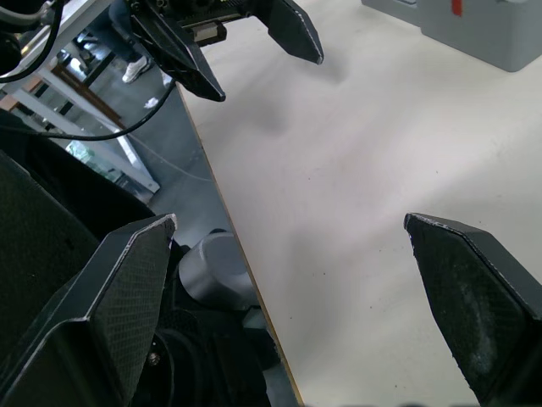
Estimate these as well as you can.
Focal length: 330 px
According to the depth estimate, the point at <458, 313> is 76 mm from the camera.
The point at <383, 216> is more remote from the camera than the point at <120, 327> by 113 mm.
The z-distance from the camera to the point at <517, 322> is 59 mm.
